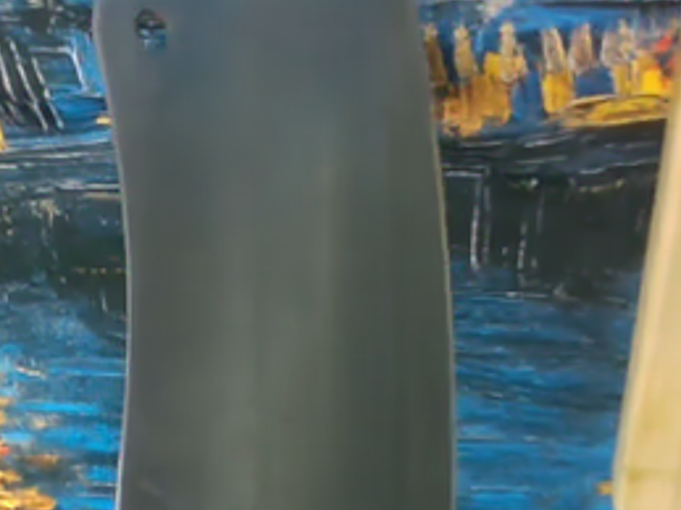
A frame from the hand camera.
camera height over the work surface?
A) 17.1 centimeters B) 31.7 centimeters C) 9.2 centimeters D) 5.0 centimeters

B)

